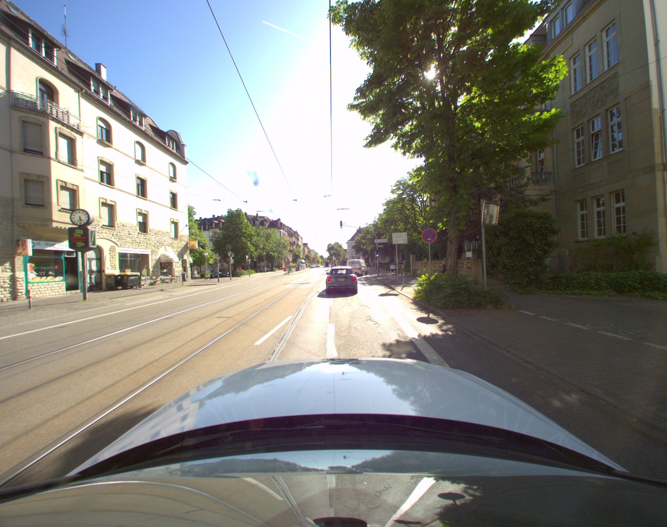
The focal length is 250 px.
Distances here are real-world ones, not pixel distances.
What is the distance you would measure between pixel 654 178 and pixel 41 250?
35.9 meters

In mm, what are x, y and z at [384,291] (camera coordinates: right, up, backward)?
(2528, -1577, -13661)

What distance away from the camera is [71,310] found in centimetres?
1151

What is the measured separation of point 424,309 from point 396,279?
1251 cm

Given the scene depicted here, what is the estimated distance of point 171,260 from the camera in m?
27.0

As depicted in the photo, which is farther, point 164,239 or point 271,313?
point 164,239

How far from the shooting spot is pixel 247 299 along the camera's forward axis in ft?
37.0

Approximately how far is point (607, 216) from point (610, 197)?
92cm

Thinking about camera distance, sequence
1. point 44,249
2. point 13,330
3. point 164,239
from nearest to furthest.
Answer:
point 13,330 < point 44,249 < point 164,239

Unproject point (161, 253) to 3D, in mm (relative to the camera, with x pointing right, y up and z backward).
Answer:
(-18947, 882, -26810)

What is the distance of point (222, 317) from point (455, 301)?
23.7 ft

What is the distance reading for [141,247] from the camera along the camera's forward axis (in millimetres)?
24091

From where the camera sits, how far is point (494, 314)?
6740mm

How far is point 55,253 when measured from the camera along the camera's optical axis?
18.2 metres

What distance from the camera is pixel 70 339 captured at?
578 cm

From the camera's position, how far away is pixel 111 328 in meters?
6.81

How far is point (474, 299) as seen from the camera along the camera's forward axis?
7770 mm

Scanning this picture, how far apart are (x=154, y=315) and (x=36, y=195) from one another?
49.0 feet

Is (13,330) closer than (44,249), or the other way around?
(13,330)

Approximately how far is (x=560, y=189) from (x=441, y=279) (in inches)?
488

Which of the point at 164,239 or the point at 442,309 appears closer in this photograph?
the point at 442,309

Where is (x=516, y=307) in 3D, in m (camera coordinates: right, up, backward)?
(5.20, -1.30, -7.27)

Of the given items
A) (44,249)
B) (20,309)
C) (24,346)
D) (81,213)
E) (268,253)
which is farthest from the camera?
(268,253)
